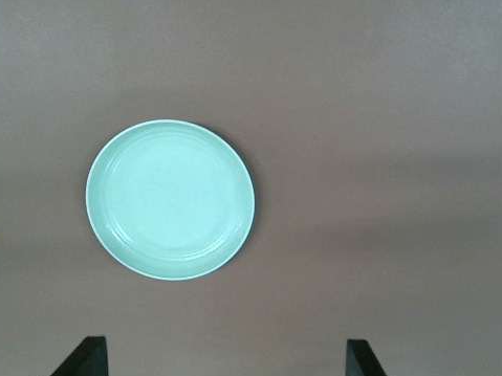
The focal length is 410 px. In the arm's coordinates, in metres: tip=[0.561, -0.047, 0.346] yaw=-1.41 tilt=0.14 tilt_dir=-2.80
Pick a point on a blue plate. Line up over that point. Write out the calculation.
Blue plate: pixel (172, 194)
Spot straight below the gripper: (238, 181)
Offset right in the image ≈ -0.082 m
Offset up in the image ≈ -0.017 m
Image right, in the arm's axes = (cos(yaw), sin(yaw)) = (cos(-1.41), sin(-1.41)) = (0.160, -0.987)
Image up, in the arm's axes = (-sin(yaw), cos(yaw)) = (0.987, 0.160)
Move = offset right * image right + offset up * image up = -0.082 * (0.160, -0.987) + (-0.017) * (0.987, 0.160) = (-0.030, 0.078) m
Target = tip + move = (0.561, -0.047) + (-0.030, 0.078) = (0.531, 0.031) m
Distance to move = sqrt((-0.030)^2 + 0.078^2) = 0.084 m
Already lined up (within 0.02 m)? 0.084 >= 0.02, so no
